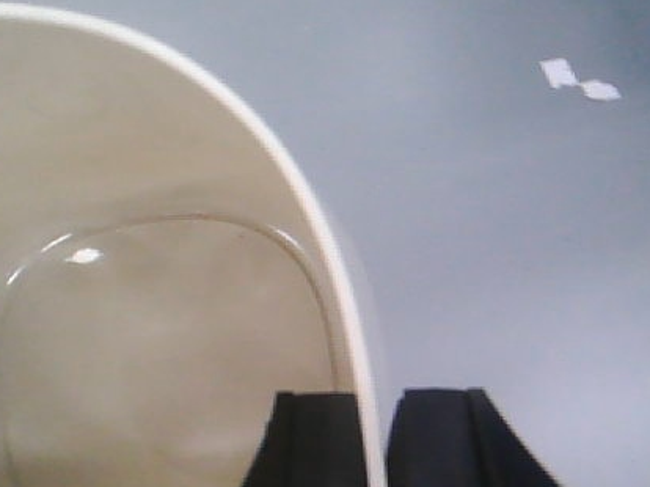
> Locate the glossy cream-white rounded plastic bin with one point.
[82, 402]
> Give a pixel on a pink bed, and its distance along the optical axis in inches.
This image doesn't seem to have a pink bed in it.
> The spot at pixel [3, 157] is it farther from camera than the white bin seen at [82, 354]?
Nope
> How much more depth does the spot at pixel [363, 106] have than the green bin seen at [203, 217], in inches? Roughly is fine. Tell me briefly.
I can't see the green bin here.
